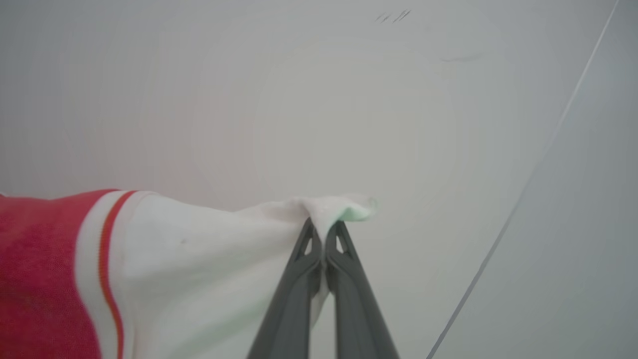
Need depth of the spot at pixel <200, 16> from the camera. (Unit: cm) Answer: roughly 36.4 cm
Depth to the spot at pixel <518, 235>, please. (Unit: cm) Answer: roughly 35.1 cm
Range to the spot at pixel <467, 198>, in cm? Answer: roughly 33.1 cm
